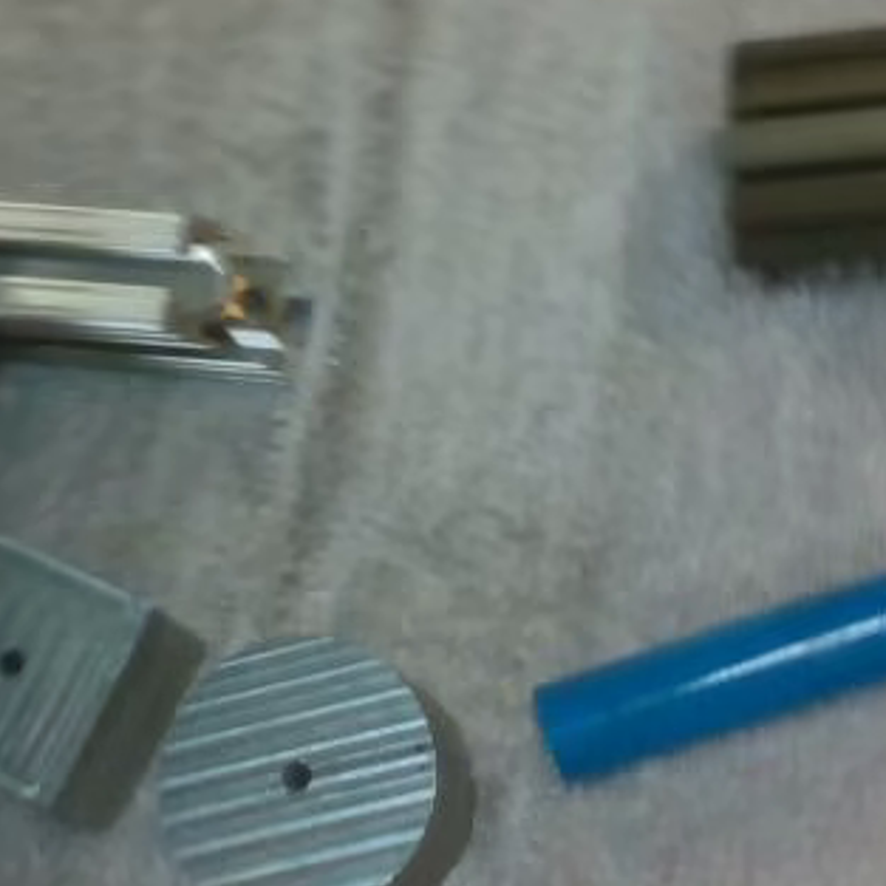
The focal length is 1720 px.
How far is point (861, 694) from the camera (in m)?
0.28
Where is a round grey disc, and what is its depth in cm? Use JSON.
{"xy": [309, 779], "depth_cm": 27.4}
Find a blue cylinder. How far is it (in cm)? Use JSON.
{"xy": [751, 672], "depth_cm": 27.7}
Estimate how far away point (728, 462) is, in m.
0.30
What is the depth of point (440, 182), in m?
0.33
